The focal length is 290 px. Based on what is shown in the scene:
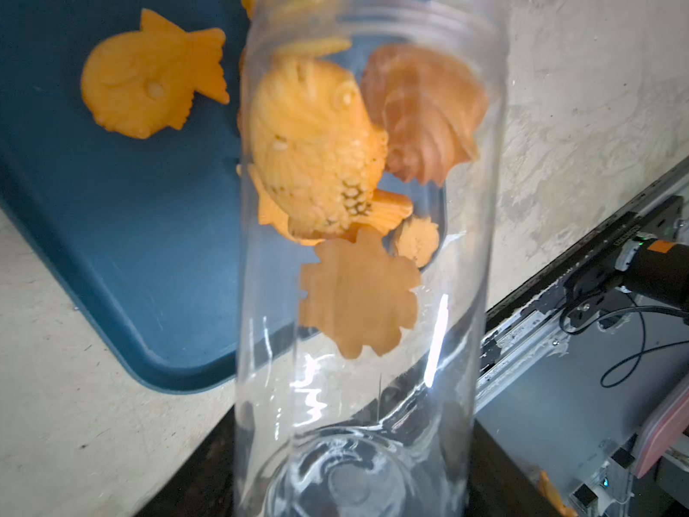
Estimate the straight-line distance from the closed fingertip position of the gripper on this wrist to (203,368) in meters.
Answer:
0.129

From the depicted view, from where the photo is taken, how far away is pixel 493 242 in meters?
0.260

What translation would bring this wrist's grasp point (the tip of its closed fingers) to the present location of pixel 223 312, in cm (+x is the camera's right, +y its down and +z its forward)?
(-7.6, -1.8, 8.5)

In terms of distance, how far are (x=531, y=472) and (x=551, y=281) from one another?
0.322m

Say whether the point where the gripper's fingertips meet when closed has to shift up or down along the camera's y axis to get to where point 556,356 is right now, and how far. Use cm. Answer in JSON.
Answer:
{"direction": "down", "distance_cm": 6.6}

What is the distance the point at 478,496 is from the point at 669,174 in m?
0.474

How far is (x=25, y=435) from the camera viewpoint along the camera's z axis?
16.4 cm

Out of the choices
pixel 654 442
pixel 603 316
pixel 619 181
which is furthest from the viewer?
pixel 654 442

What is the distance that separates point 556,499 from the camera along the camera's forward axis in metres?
0.418

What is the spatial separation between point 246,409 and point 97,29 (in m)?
0.156

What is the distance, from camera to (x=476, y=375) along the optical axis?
30.7cm

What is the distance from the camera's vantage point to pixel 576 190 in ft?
0.930

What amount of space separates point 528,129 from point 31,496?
1.355ft

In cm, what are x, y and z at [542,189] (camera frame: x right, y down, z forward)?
(18.3, -5.9, 26.4)

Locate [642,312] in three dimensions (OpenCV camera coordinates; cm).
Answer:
(43.8, 7.4, 42.0)

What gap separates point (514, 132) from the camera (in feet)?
0.753

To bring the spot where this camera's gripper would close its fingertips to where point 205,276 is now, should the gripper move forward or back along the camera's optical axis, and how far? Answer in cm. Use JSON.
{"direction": "forward", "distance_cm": 7.4}

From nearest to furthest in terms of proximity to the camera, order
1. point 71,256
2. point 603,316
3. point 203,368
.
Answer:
point 71,256 → point 203,368 → point 603,316

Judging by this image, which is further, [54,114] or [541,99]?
[541,99]

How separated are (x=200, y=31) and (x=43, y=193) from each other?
97 mm

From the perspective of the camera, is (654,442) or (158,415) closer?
(158,415)

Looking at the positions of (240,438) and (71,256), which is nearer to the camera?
(240,438)

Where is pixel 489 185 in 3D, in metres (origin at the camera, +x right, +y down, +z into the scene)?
(0.119, -0.056, 0.235)

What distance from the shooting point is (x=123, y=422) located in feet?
0.599

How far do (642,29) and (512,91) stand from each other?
0.155 meters

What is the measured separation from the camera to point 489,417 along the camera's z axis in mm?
348

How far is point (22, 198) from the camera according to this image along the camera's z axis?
0.414 ft
